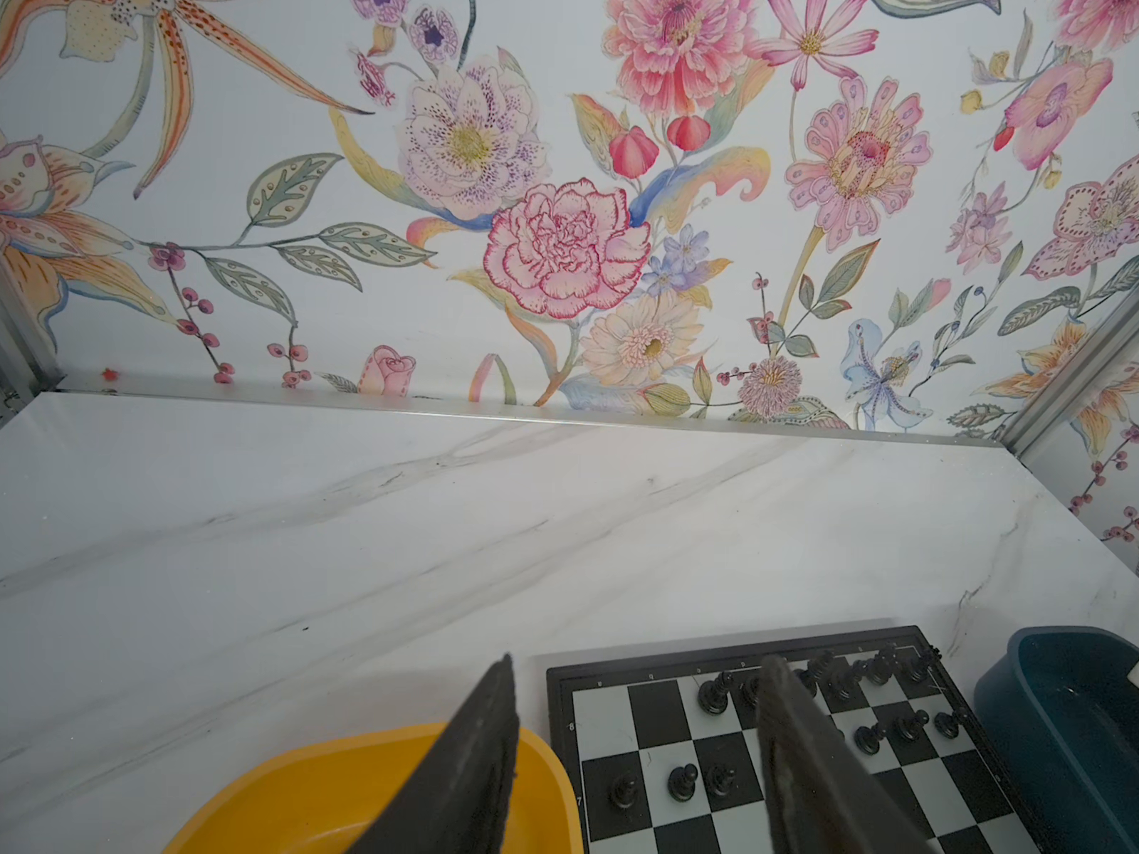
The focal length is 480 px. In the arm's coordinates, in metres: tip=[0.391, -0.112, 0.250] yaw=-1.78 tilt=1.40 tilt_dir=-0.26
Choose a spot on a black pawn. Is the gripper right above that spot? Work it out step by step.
Black pawn: pixel (685, 775)
Where the gripper would land: below the picture
Error right in the picture: about 0.082 m
Error up in the picture: about 0.055 m
Picture right, in the arm's axes = (cos(yaw), sin(yaw)) = (cos(-1.78), sin(-1.78)) = (-0.208, -0.978)
Picture up, in the arm's axes = (-sin(yaw), cos(yaw)) = (0.978, -0.208)
Move = error right * picture right + error up * picture up = 0.082 * (-0.208, -0.978) + 0.055 * (0.978, -0.208) = (0.037, -0.092) m
Goal = tip + move = (0.391, -0.112) + (0.037, -0.092) = (0.428, -0.204) m
Length of the move = sqrt(0.037^2 + (-0.092)^2) = 0.099 m
Lined up (within 0.02 m)? 0.099 >= 0.02, so no
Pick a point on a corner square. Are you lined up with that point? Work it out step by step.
Corner square: pixel (657, 704)
Where the gripper would land: below the picture
Error right in the picture: about 0.073 m
Error up in the picture: about 0.098 m
Picture right, in the arm's axes = (cos(yaw), sin(yaw)) = (cos(-1.78), sin(-1.78)) = (-0.208, -0.978)
Picture up, in the arm's axes = (-sin(yaw), cos(yaw)) = (0.978, -0.208)
Move = error right * picture right + error up * picture up = 0.073 * (-0.208, -0.978) + 0.098 * (0.978, -0.208) = (0.081, -0.092) m
Goal = tip + move = (0.391, -0.112) + (0.081, -0.092) = (0.472, -0.204) m
Length of the move = sqrt(0.081^2 + (-0.092)^2) = 0.123 m
Lined up (within 0.02 m)? 0.123 >= 0.02, so no
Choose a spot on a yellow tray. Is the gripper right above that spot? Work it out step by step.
Yellow tray: pixel (301, 805)
Where the gripper would land: below the picture
Error right in the picture: about -0.106 m
Error up in the picture: about 0.034 m
Picture right, in the arm's axes = (cos(yaw), sin(yaw)) = (cos(-1.78), sin(-1.78)) = (-0.208, -0.978)
Picture up, in the arm's axes = (-sin(yaw), cos(yaw)) = (0.978, -0.208)
Move = error right * picture right + error up * picture up = -0.106 * (-0.208, -0.978) + 0.034 * (0.978, -0.208) = (0.055, 0.097) m
Goal = tip + move = (0.391, -0.112) + (0.055, 0.097) = (0.446, -0.015) m
Length of the move = sqrt(0.055^2 + 0.097^2) = 0.112 m
Lined up (within 0.02 m)? 0.112 >= 0.02, so no
